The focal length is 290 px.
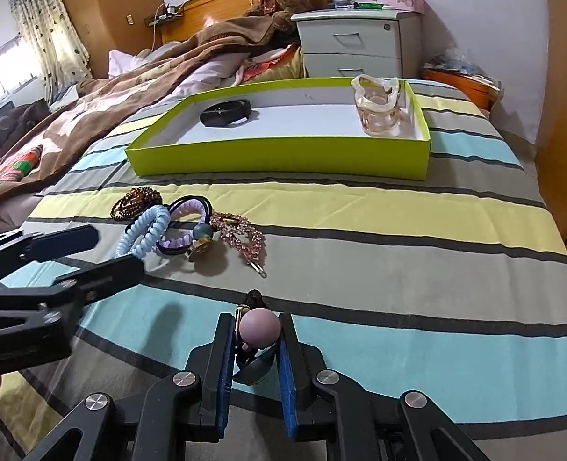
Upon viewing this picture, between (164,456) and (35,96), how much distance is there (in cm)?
295.4

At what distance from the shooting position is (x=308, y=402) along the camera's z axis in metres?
0.070

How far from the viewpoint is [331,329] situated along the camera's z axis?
0.129m

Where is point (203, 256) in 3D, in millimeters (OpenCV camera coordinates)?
(-50, 16, 176)

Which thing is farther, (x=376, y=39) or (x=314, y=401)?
(x=376, y=39)

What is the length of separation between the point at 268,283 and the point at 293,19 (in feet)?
3.493

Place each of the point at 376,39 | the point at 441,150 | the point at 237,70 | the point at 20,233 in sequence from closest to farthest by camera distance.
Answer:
1. the point at 20,233
2. the point at 441,150
3. the point at 376,39
4. the point at 237,70

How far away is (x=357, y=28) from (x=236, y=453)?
1.070 meters

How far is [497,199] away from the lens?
16.7 cm

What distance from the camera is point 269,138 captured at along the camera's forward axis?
20.1cm

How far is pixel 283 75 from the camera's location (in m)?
0.967

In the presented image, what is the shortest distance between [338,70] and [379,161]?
934 mm

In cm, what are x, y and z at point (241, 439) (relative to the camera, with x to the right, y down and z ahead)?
(-1.5, 8.7, 9.7)

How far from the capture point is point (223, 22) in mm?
989

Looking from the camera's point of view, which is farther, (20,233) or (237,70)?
(237,70)

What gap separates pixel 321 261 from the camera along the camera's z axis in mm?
159

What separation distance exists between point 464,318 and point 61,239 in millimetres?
249

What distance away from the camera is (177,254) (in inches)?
6.69

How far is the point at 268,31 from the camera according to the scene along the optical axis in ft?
3.253

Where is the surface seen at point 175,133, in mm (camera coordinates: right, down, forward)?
(-128, -120, 319)

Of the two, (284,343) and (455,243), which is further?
(455,243)

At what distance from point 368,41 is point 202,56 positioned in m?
0.558

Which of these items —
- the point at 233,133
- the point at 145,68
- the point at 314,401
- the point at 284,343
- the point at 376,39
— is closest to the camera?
the point at 314,401
